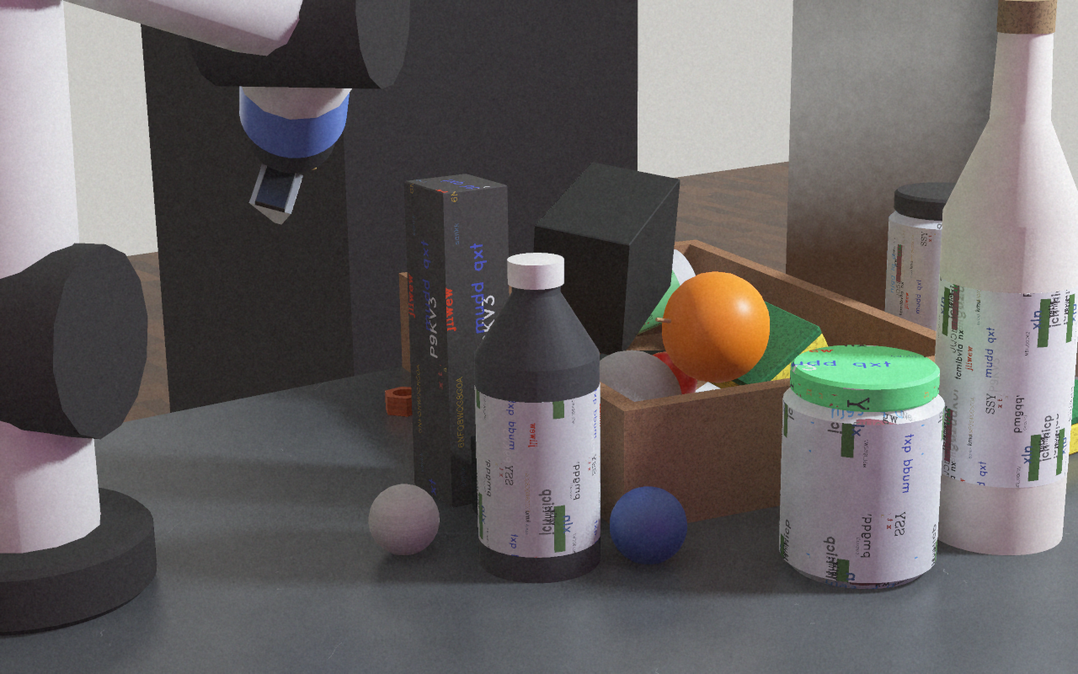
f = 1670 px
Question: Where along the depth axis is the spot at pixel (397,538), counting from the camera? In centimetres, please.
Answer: Roughly 91.7 cm.

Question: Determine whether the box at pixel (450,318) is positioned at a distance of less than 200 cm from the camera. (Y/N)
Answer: Y

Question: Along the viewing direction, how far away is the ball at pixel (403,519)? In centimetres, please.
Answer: Its depth is about 91.6 cm.

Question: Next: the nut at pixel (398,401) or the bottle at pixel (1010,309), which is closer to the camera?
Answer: The bottle is closer to the camera.

